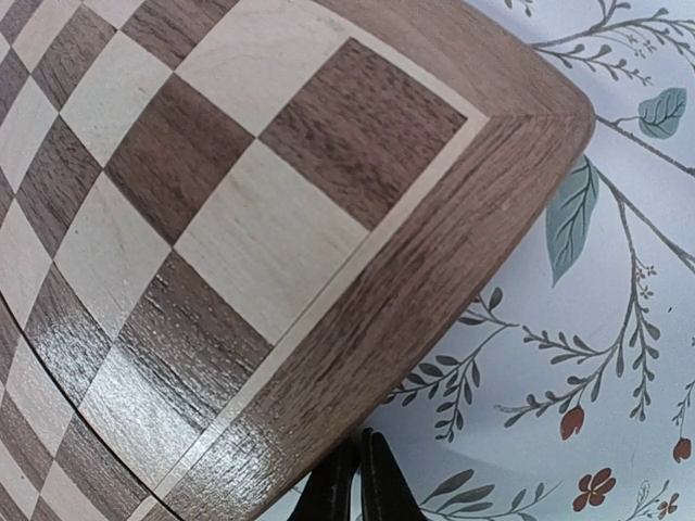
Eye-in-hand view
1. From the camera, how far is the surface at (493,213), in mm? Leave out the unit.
69
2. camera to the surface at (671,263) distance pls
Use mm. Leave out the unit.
83
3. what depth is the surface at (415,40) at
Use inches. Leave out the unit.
2.8
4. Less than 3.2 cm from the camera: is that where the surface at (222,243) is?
No
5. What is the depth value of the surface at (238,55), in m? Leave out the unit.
0.074
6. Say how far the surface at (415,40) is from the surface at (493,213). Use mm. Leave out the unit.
42
